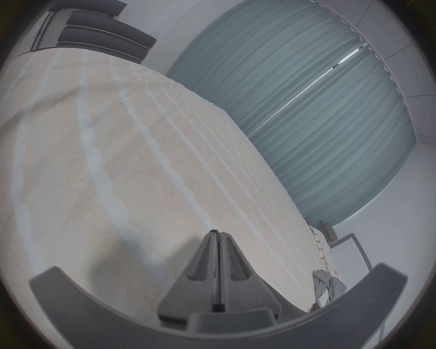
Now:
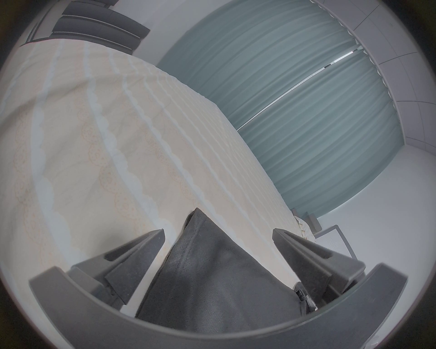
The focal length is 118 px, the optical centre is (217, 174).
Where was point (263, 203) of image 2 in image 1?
[278, 217]
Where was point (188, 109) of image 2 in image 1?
[195, 117]
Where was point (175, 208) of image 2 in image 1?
[171, 241]
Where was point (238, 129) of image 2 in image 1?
[248, 136]
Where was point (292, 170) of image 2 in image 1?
[306, 177]
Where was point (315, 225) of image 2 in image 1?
[331, 234]
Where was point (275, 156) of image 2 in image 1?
[288, 163]
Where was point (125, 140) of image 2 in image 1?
[112, 155]
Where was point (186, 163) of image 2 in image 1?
[188, 180]
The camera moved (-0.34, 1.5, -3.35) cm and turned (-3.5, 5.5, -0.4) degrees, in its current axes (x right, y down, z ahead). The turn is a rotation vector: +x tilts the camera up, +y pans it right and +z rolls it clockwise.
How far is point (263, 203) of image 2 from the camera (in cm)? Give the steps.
Match in image 1: (278, 217)
Lens distortion: too large to triangulate
Estimated depth ≈ 40.6 cm
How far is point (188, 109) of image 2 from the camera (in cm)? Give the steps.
Match in image 1: (195, 117)
Lens distortion: too large to triangulate
Estimated depth ≈ 33.7 cm
